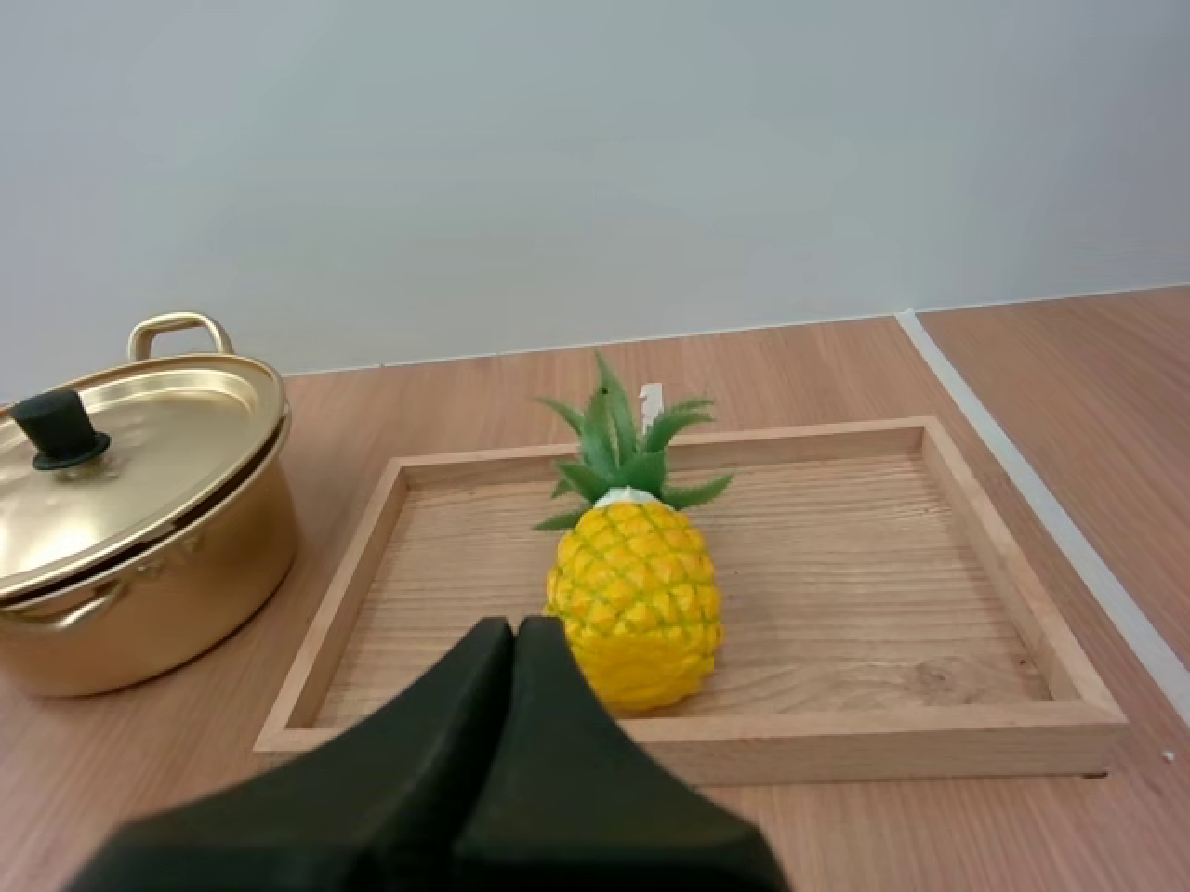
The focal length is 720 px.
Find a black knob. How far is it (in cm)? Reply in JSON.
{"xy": [56, 422], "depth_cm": 27.8}
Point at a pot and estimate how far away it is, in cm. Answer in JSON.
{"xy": [151, 524], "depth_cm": 24.8}
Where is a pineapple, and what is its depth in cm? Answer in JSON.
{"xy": [629, 584], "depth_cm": 21.2}
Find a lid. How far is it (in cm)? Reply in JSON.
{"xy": [105, 465], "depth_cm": 28.3}
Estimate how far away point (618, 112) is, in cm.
39.3
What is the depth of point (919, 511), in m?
0.300
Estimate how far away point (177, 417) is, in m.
0.315
